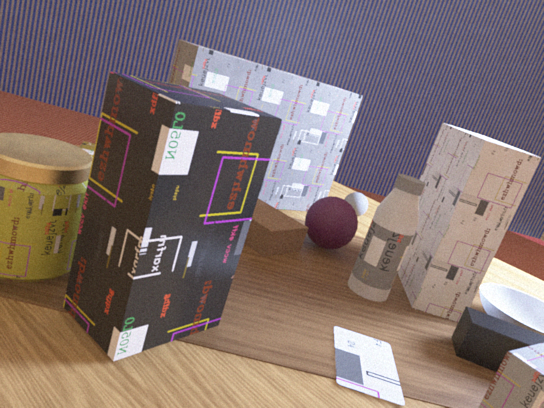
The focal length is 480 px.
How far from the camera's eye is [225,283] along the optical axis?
0.368 m

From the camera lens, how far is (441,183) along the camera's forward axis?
1.859 feet

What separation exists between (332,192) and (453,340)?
0.503 m

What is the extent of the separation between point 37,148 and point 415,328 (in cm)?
38.8

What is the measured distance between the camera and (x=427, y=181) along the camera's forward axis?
62.4 cm

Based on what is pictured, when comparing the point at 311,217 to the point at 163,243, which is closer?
the point at 163,243

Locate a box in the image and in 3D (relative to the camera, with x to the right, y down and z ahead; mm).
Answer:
[164,212], at (-65, 5, 289)

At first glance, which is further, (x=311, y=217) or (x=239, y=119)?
(x=311, y=217)

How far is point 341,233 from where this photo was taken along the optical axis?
0.597 m

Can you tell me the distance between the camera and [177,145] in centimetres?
27.4

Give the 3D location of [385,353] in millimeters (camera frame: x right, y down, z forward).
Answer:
(100, 132, 422)

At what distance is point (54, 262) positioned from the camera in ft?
1.197

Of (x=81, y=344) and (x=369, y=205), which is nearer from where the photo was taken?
(x=81, y=344)

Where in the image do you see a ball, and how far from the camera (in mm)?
(331,222), 594 mm

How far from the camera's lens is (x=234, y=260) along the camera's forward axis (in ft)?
1.195

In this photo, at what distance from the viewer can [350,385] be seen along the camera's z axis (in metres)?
0.362

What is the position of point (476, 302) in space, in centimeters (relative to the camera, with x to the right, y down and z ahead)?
(26.2, 12.7, 61.2)

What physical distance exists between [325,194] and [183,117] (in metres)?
0.528

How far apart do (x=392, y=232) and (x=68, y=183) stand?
0.316 meters
